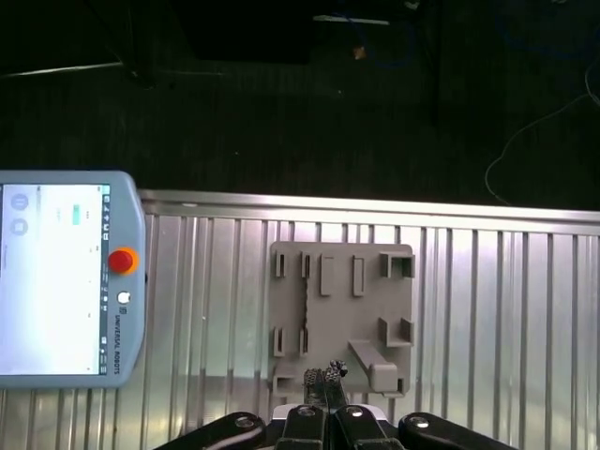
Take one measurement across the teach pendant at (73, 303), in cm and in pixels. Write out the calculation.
True size ~ 29.4 cm
Opposite edges: (73, 171), (73, 387)
Size in pixels = 387 - 171 = 216 px
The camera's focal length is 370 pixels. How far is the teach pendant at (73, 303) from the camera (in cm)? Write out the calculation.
Depth = focal length * true size / size in pixels = 370 * 29.4 / 216 = 50.4 cm
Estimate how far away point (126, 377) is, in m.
0.498
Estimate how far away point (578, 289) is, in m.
0.563
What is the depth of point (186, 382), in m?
0.534
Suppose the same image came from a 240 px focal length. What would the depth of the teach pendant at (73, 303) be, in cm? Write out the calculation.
Depth = focal length * true size / size in pixels = 240 * 29.4 / 216 = 32.7 cm
